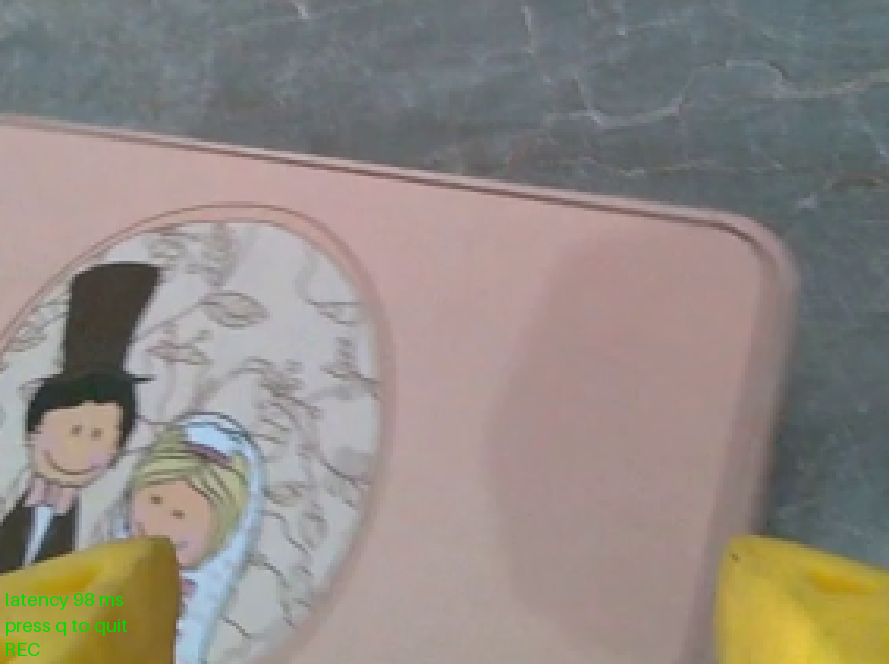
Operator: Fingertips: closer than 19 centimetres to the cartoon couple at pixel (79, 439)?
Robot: yes
